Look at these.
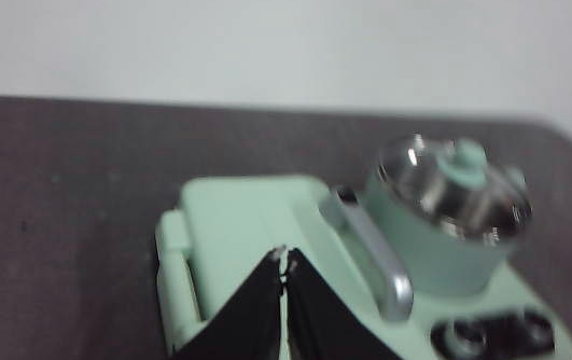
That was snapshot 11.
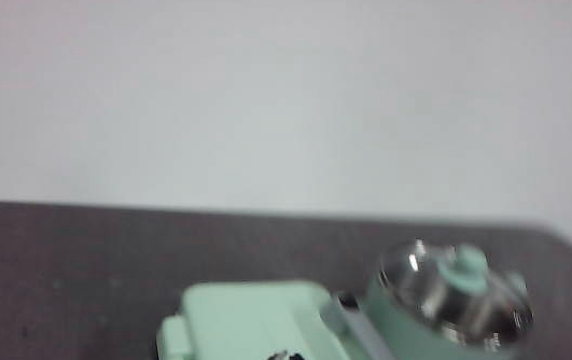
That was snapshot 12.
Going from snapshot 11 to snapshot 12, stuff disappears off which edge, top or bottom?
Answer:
bottom
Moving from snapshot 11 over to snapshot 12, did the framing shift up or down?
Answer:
up
